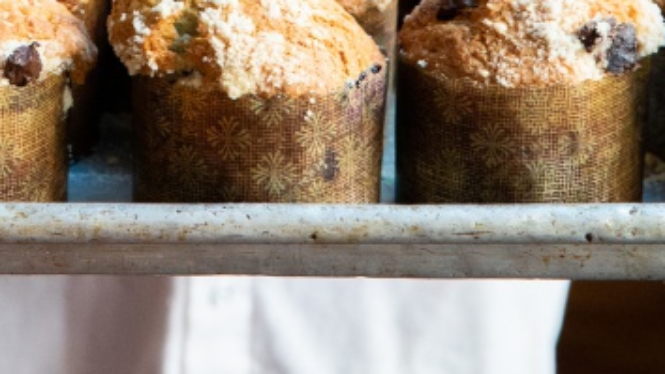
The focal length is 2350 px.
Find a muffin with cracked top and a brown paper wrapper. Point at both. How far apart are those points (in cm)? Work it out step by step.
Muffin with cracked top: pixel (247, 81), depth ≈ 58.1 cm
Brown paper wrapper: pixel (519, 140), depth ≈ 59.3 cm
Gap across the image ≈ 7.1 cm
Depth gap = 59.3 - 58.1 = 1.2 cm
Straight-line distance = sqrt(gap across the image^2 + depth gap^2) = sqrt(7.1^2 + 1.2^2) = 7.2 cm
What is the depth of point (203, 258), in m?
0.548
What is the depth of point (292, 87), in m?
0.579
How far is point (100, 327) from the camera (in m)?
0.845
